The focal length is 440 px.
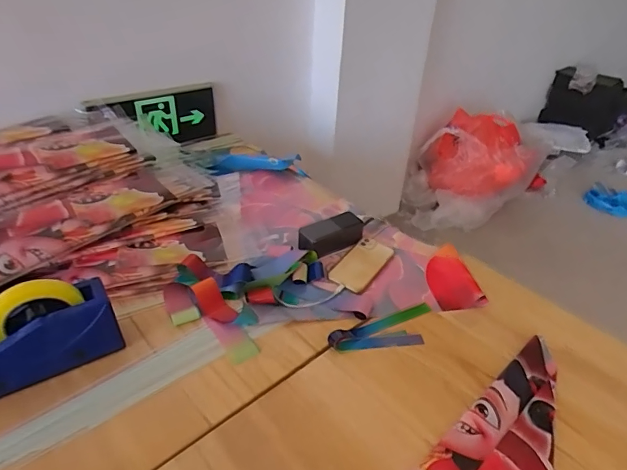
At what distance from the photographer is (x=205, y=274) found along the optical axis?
759 millimetres

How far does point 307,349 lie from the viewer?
66.8cm

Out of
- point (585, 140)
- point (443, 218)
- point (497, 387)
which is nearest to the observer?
point (497, 387)

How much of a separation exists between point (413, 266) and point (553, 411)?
342mm

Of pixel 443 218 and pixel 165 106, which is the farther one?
pixel 443 218

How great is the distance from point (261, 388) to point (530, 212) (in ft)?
5.579

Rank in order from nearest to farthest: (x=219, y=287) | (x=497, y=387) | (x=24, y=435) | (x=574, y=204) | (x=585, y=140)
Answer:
1. (x=24, y=435)
2. (x=497, y=387)
3. (x=219, y=287)
4. (x=574, y=204)
5. (x=585, y=140)

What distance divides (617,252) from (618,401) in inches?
54.82

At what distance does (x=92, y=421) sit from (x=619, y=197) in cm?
232.6

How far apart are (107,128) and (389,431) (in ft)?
2.595

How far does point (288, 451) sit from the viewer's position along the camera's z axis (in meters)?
0.541

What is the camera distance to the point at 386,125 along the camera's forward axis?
1.772 meters

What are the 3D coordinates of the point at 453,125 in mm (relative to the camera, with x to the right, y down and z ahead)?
(632, -492, 1934)

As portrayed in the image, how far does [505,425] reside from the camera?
22.27 inches

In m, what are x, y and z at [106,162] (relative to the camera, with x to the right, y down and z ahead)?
(-0.398, -0.140, 0.856)

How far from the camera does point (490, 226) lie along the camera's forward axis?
1.758m

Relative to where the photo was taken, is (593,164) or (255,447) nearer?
(255,447)

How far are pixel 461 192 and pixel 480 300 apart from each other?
1.203m

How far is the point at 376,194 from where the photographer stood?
6.049ft

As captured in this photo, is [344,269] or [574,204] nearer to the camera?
[344,269]

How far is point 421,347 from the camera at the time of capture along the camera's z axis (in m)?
0.676

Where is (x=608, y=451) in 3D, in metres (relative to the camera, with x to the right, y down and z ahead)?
(0.378, 0.278, 0.541)

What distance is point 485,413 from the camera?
0.578 m
